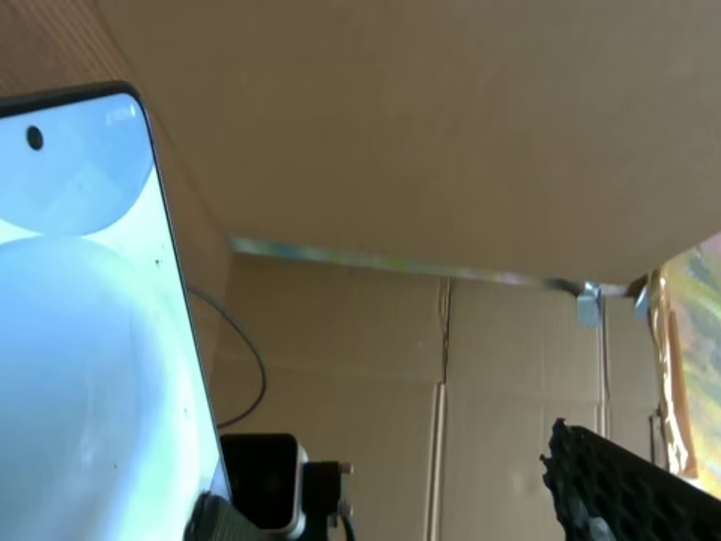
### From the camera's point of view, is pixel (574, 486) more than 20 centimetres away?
Nope.

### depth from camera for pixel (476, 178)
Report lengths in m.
0.64 metres.

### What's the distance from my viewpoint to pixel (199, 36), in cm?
43 centimetres.

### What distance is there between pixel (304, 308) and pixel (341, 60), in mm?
580 millimetres.

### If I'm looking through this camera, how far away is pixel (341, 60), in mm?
452 millimetres.

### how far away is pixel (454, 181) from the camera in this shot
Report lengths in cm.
65 centimetres.

